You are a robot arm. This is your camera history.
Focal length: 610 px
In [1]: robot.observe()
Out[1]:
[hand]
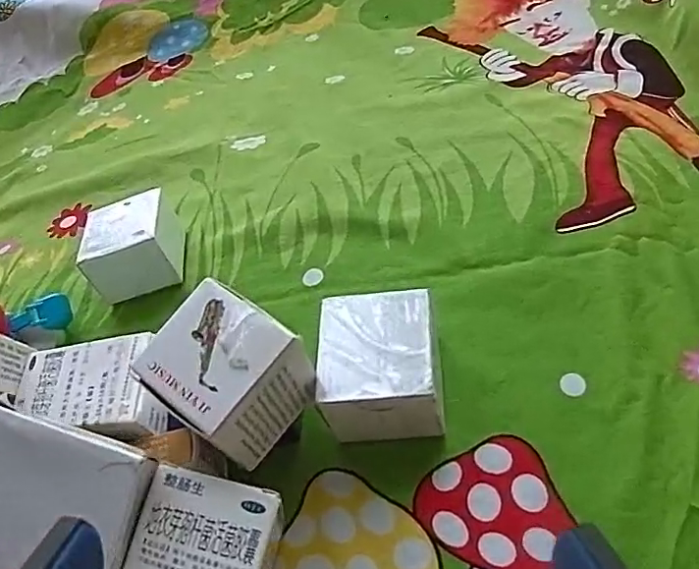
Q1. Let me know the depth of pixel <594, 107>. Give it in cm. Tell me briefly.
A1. Its depth is about 30.8 centimeters.

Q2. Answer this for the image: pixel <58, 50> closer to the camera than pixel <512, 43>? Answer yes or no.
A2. No.

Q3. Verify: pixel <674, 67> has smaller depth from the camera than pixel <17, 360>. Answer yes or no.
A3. No.

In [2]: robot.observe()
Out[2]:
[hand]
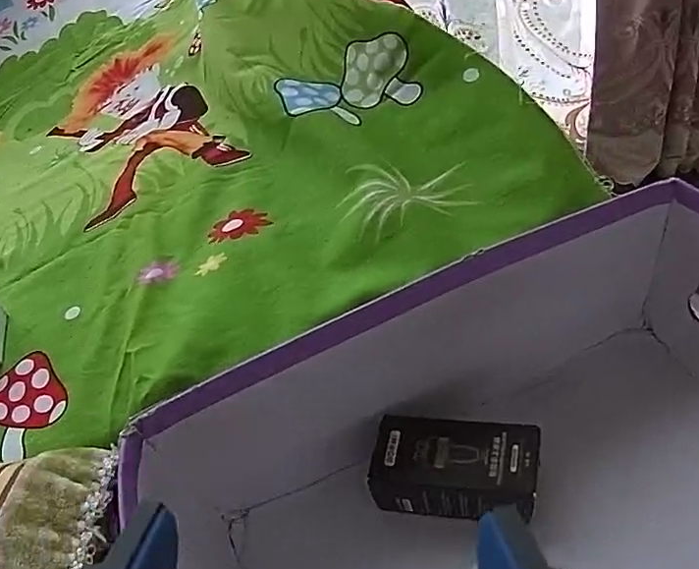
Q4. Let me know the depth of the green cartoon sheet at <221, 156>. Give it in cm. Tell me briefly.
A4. The depth is 39.1 centimeters.

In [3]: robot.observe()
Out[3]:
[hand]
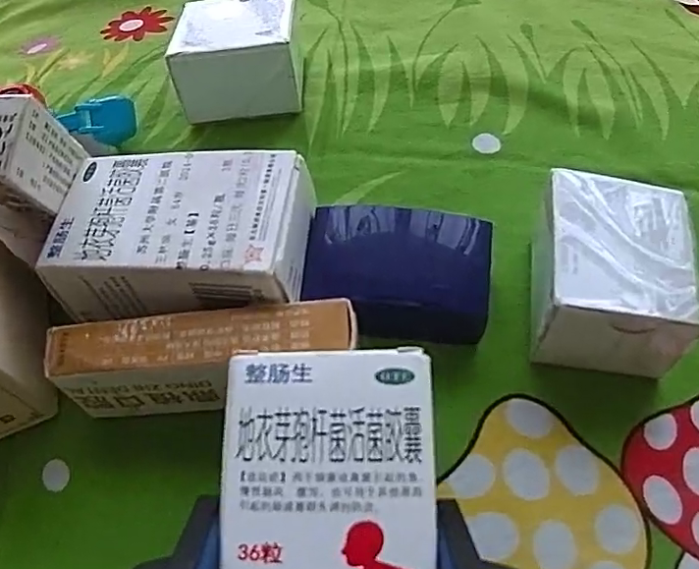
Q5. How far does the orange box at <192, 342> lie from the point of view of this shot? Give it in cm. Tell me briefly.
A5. The depth is 13.9 centimeters.

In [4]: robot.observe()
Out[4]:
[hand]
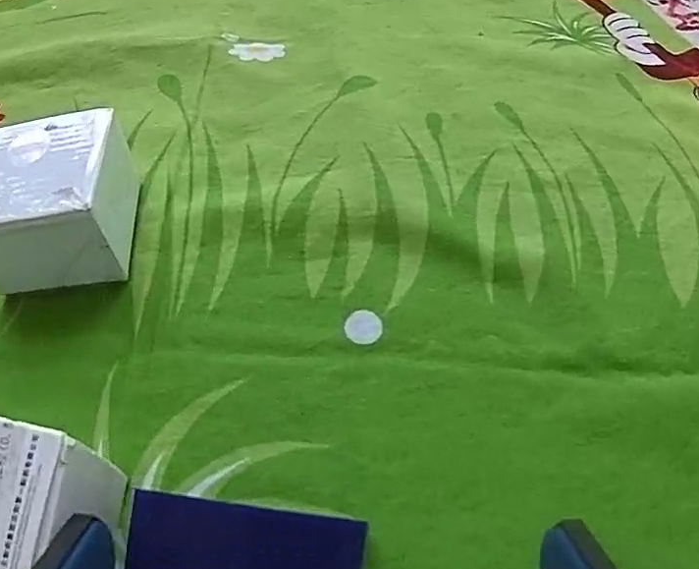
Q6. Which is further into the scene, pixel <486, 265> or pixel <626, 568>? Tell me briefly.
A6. Farther: pixel <486, 265>

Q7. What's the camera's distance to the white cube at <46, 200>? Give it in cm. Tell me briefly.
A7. 14.1 centimeters or so.

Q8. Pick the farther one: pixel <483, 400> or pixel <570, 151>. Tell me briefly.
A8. Pixel <570, 151> is more distant.

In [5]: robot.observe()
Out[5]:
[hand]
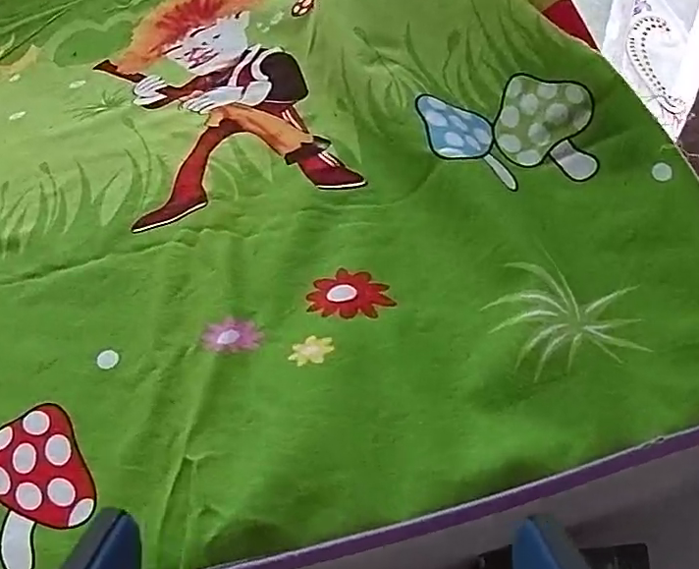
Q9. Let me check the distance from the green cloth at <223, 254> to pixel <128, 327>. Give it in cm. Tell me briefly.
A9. My estimate is 5.6 centimeters.

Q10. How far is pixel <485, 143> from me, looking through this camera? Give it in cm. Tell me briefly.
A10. Around 29.7 centimeters.

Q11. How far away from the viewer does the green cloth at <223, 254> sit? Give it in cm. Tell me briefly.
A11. The green cloth at <223, 254> sits about 27.5 centimeters away.

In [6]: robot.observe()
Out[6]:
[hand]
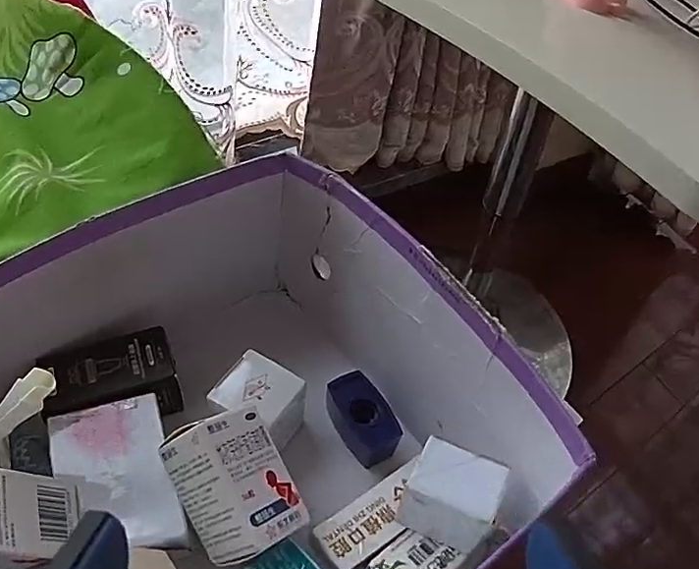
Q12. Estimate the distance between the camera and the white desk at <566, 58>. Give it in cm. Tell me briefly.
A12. The camera is 30.0 centimeters from the white desk at <566, 58>.

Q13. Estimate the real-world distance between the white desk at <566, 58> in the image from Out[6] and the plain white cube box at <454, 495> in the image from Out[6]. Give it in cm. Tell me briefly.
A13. Around 23.6 centimeters, point to point.

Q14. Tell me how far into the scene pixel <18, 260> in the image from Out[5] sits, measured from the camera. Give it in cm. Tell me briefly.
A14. About 28.4 centimeters.

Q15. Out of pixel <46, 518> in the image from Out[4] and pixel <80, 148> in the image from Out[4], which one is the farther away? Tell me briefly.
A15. That's pixel <80, 148> in the image from Out[4].

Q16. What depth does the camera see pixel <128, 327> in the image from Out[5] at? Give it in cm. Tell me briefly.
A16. Its depth is about 25.2 centimeters.

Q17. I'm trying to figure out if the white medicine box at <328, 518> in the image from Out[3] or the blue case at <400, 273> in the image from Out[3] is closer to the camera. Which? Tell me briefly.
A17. Closer: the white medicine box

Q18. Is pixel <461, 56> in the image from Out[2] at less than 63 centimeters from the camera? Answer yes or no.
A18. Yes.

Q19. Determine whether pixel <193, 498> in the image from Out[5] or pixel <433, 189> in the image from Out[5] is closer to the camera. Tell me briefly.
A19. Should be pixel <193, 498> in the image from Out[5].

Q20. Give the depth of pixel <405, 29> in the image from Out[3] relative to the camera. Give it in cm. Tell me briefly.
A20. About 24.7 centimeters from the camera.

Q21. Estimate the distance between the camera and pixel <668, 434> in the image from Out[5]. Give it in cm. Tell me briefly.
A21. That's 20.7 centimeters.

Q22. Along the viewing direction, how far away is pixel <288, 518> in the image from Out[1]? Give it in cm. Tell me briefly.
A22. 20.6 centimeters.

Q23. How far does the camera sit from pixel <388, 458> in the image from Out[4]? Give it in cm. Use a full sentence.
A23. The camera is 14.1 centimeters from pixel <388, 458> in the image from Out[4].

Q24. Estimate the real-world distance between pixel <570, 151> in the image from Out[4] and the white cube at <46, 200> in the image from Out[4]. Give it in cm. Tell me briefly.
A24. 16.3 centimeters or so.

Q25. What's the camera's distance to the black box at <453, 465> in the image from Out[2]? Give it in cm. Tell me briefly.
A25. That's 27.9 centimeters.

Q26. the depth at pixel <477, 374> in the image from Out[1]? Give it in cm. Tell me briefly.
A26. 22.4 centimeters, roughly.

